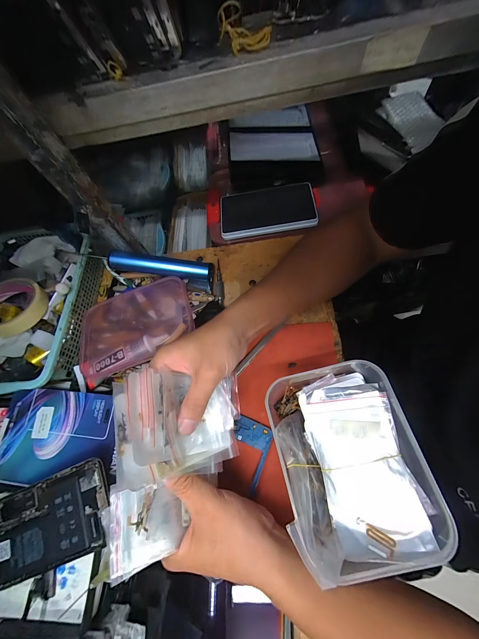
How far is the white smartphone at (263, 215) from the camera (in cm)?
47.1
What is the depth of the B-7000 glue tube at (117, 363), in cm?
34.0
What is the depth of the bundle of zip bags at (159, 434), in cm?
22.7
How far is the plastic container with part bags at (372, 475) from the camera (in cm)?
26.0
